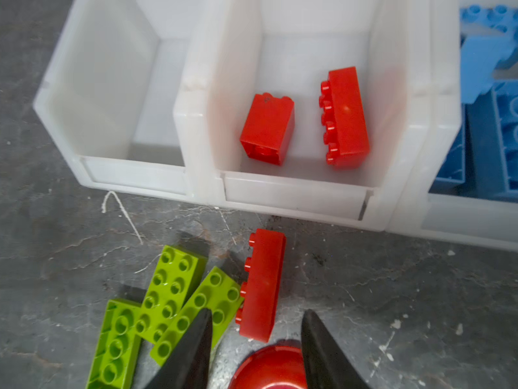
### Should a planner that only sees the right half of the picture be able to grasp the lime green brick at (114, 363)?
No.

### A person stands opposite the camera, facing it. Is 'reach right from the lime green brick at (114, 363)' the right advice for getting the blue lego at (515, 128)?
No.

